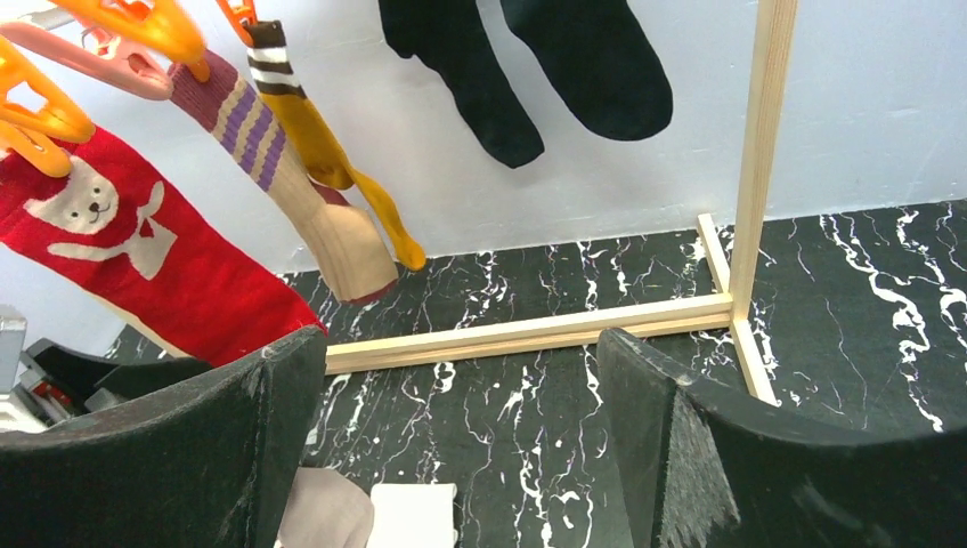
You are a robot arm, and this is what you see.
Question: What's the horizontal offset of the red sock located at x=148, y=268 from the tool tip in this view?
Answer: Left: 196mm.

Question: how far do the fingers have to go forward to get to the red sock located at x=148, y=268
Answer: Around 118mm.

